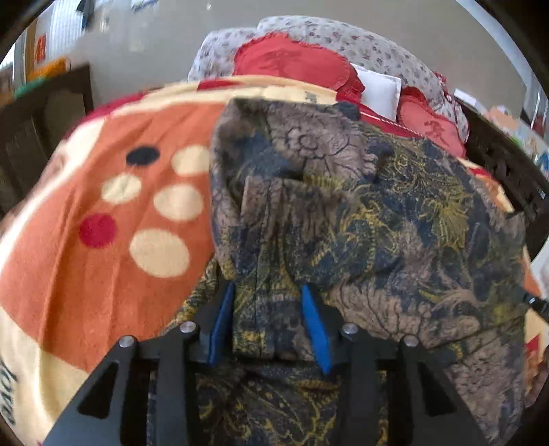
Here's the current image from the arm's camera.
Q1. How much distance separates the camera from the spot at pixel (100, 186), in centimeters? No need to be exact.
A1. 13 centimetres.

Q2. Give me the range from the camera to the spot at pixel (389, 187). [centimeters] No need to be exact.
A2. 15 centimetres.

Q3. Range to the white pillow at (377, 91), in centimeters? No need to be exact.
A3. 51 centimetres.

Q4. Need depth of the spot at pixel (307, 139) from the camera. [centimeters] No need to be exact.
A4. 15 centimetres.

